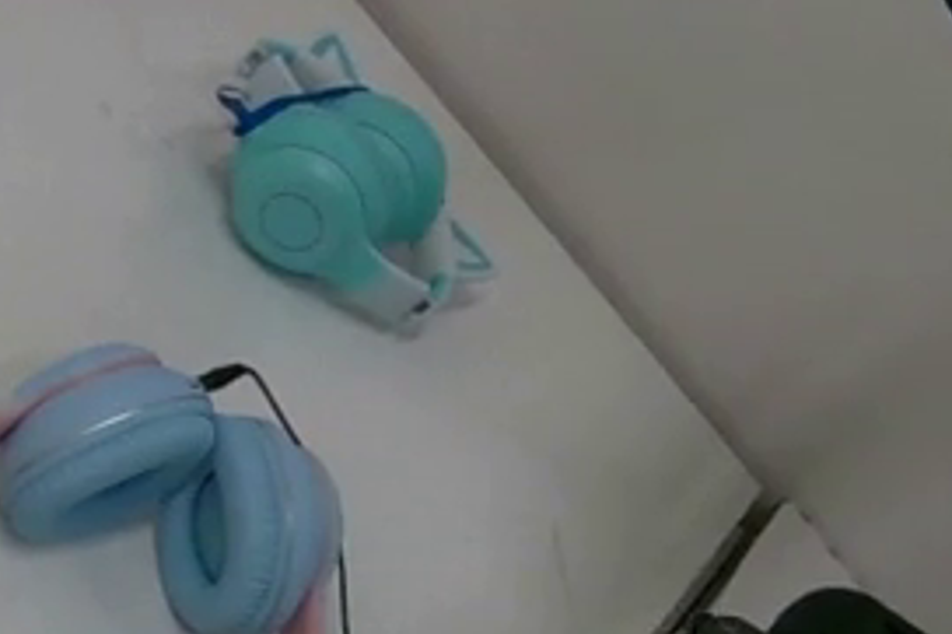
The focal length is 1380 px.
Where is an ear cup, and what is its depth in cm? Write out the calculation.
Pixel: (250, 537)
Edges: (189, 624), (303, 448)
Apparent size = √((303 - 189)² + (624 - 448)²) = 210 px
True size ≈ 8.3 cm
Distance = focal length × true size / apparent size = 1380 × 8.3 / 210 = 54.5 cm
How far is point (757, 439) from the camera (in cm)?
91.2
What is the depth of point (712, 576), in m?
0.83
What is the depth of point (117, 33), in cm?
75.5
